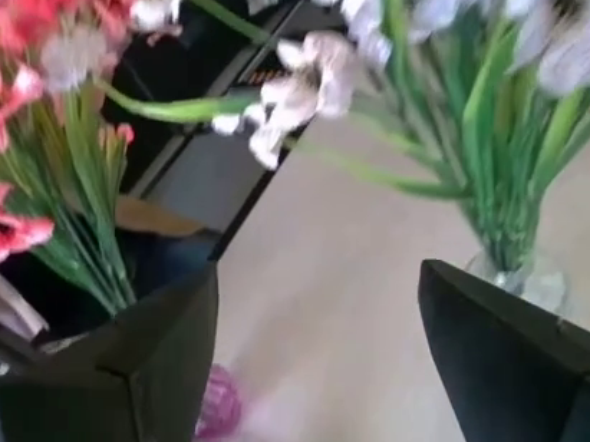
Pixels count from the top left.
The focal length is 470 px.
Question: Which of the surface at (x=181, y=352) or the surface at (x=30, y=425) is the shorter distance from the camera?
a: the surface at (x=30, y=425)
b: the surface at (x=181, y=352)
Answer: a

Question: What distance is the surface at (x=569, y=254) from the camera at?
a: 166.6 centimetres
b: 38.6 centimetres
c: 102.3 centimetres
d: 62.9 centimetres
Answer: b

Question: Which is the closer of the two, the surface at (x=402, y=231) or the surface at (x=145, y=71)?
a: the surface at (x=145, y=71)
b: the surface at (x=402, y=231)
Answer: b

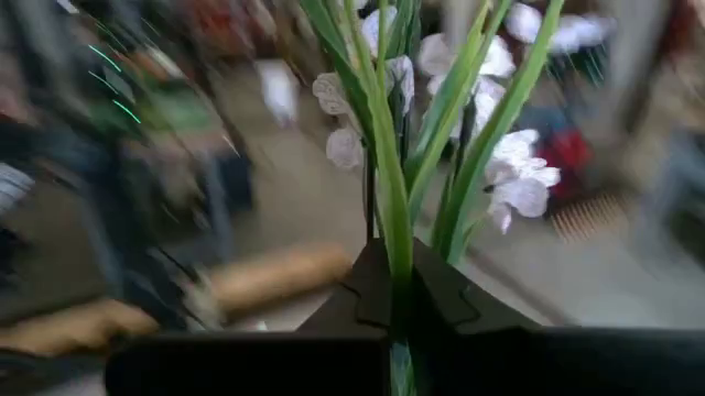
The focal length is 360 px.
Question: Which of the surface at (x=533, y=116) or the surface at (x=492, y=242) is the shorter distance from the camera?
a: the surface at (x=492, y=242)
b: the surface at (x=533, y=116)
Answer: a

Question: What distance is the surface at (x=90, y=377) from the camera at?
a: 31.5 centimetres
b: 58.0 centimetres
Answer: b

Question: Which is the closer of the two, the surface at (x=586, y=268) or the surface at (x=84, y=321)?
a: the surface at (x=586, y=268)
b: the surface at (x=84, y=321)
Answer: b

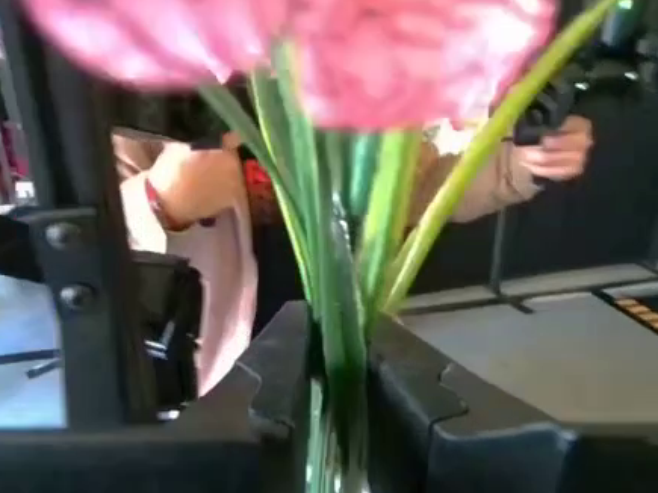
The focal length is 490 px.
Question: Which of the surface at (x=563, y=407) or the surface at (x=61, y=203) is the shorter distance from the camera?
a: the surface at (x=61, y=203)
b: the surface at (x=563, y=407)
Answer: a

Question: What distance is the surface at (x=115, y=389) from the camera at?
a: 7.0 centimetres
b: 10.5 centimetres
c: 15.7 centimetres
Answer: c

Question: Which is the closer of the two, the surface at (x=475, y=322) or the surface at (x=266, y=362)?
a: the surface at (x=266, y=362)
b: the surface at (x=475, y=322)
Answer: a

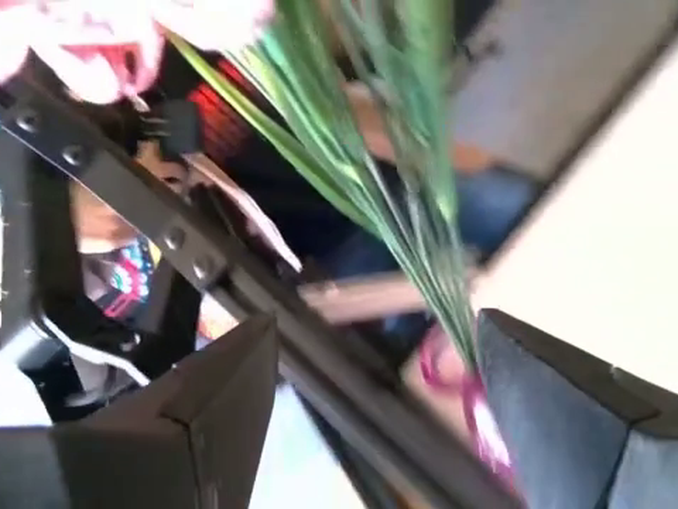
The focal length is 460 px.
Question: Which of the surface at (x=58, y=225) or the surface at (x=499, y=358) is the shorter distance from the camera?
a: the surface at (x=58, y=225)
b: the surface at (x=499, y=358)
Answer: b

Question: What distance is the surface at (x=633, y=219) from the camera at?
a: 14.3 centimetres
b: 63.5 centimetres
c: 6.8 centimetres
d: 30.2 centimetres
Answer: d

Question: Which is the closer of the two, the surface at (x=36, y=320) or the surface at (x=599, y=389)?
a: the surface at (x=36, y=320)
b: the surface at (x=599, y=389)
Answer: b

